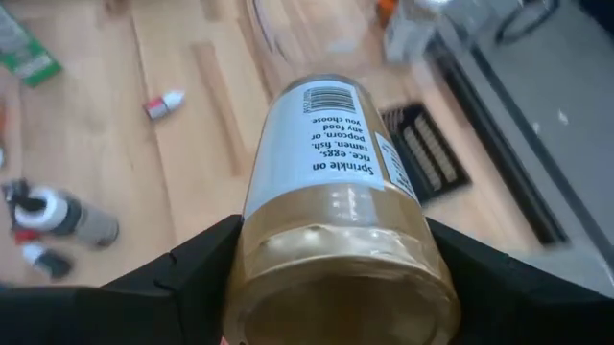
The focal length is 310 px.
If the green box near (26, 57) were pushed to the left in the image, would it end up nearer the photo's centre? no
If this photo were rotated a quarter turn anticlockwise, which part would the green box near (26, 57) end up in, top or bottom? bottom
